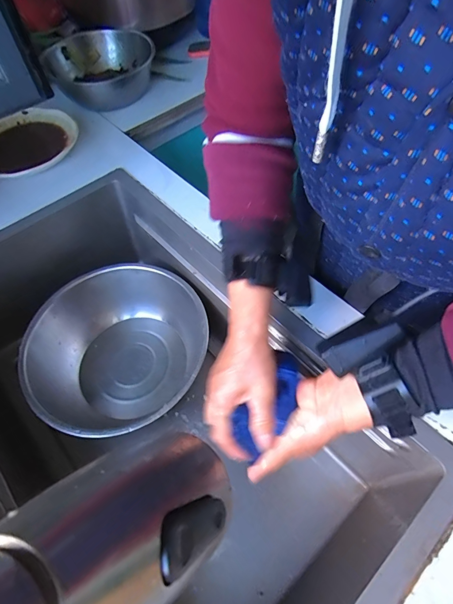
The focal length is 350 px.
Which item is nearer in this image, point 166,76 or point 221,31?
point 221,31

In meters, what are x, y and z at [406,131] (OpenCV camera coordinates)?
(0.085, -0.080, 0.164)

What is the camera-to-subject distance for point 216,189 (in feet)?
1.13

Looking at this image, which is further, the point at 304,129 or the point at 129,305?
the point at 129,305

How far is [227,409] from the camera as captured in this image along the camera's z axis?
1.144 feet

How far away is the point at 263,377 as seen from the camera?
0.34 meters

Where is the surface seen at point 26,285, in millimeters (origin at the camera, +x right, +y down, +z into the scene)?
(-357, -29, 623)

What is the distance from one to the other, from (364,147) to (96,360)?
59.6cm

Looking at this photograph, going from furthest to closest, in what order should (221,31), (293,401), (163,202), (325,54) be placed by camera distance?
1. (163,202)
2. (293,401)
3. (221,31)
4. (325,54)

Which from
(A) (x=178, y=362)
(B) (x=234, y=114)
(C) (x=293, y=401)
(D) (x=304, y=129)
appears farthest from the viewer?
(A) (x=178, y=362)

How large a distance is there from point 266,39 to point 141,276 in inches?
18.00

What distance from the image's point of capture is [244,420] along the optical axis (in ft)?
1.13

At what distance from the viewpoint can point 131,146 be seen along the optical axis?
0.68 m

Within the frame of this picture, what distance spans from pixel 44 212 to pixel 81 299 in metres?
0.16

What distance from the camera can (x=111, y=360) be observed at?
649 millimetres

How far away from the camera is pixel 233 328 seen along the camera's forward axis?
359mm

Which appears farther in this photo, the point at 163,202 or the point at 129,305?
the point at 129,305

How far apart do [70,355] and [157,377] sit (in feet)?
0.55

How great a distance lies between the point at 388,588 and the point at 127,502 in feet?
1.02

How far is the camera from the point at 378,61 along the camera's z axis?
15.9 cm

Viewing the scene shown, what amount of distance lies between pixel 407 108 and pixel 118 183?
0.53 meters

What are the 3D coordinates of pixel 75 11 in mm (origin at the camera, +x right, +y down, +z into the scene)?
(-348, -671, 803)

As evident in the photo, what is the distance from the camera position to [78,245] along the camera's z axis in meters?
0.65
